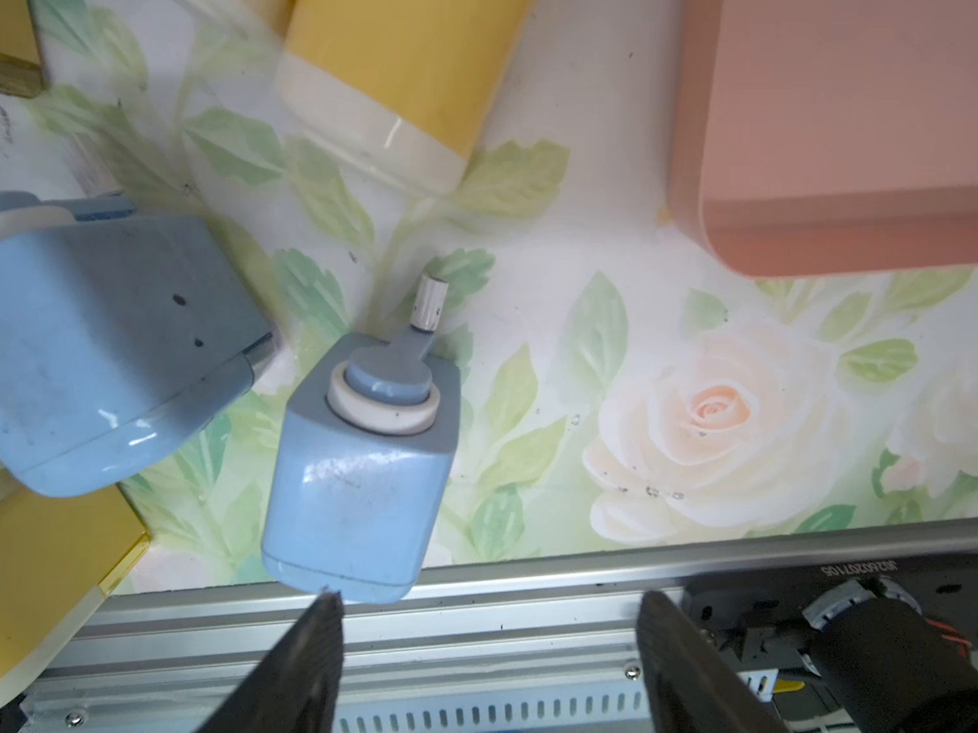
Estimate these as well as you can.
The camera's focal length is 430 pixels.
Does the yellow sharpener at pixel (6, 562) come before or after the image centre in a left-to-right scan? -> before
If the camera photo were rotated 180 degrees, which side of the yellow sharpener at pixel (6, 562) would the light blue pencil sharpener at pixel (371, 422) appear on: left or right? -> left
